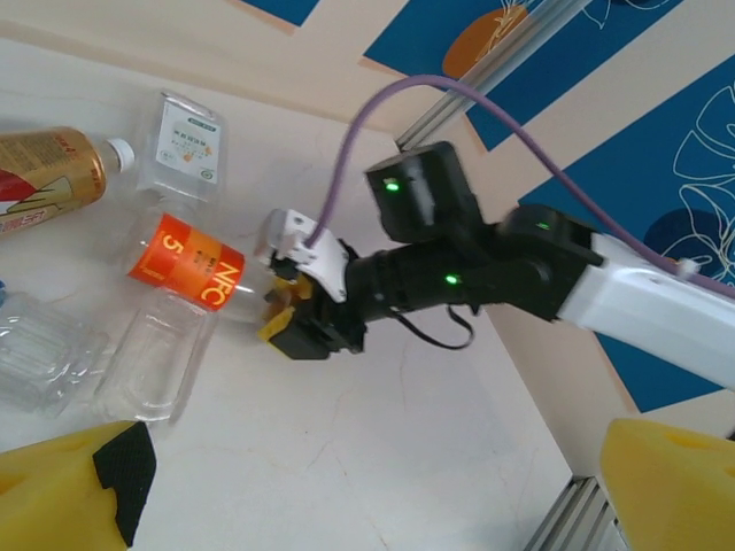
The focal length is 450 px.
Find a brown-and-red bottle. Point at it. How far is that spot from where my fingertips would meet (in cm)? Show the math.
Where the fingertips would meet: at (375, 442), depth ≈ 9.4 cm
Brown-and-red bottle: at (46, 168), depth ≈ 32.9 cm
Ahead = object depth - fingertip depth = 32.9 - 9.4 = 23.5 cm
Right of the fingertips ≈ -23.9 cm
Down from the fingertips ≈ -11.4 cm
Straight-line distance = √(ahead² + right² + down²) = √(23.5² + (-23.9)² + (-11.4)²) = 35.4 cm
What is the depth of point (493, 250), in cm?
31.7
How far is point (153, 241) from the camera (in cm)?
33.4
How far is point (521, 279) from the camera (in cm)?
30.4
